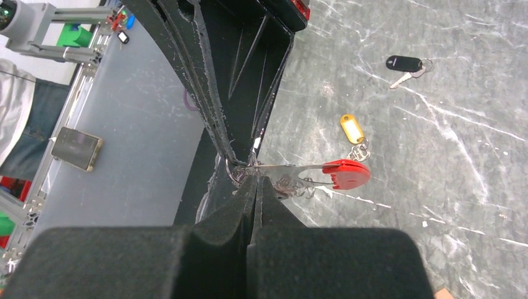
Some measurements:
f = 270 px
> The yellow-tagged key located at (x=348, y=123) should sit in the middle of the final image. Adding canvas is not allowed, only trimming: which side, right or left?
Left.
> Reading the photo as a north-up map, which of the black-tagged key located at (x=402, y=63) or the yellow-tagged key located at (x=348, y=123) would you reach first when walking in from its northern edge?
The black-tagged key.
> Imagine arms parked at each side of the frame. Which arm, left or right, would need to stretch more to reach the yellow-tagged key located at (x=348, y=123)?
Left.
